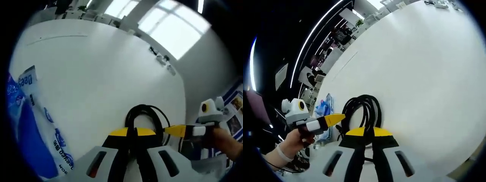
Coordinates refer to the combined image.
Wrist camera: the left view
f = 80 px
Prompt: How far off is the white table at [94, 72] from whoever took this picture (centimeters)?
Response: Roughly 16.6 cm from the viewpoint.

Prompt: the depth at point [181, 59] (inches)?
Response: Roughly 64.4 in from the viewpoint.

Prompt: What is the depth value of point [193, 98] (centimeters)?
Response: Depth: 173.1 cm.

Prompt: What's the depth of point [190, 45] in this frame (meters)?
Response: 1.348 m.

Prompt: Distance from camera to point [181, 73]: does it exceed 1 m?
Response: Yep.

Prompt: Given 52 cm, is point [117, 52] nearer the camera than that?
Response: Yep.

